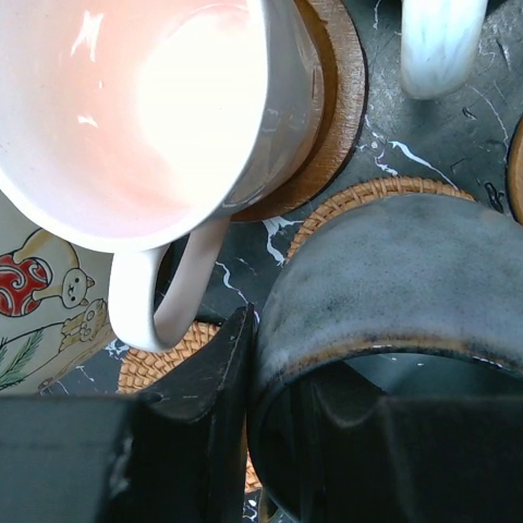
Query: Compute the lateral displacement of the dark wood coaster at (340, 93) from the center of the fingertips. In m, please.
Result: Estimate: 0.026 m right.
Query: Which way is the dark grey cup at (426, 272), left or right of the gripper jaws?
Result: Confirmed: right.
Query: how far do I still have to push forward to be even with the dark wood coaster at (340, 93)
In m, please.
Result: Close to 0.076 m.
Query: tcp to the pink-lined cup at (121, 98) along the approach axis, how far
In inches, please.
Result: About 2.2 in, forward only.
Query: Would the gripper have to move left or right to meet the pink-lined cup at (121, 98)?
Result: Hmm, left.
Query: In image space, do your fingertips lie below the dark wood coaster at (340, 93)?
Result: Yes.
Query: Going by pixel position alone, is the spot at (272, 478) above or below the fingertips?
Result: The spot at (272, 478) appears below the fingertips in the photo.
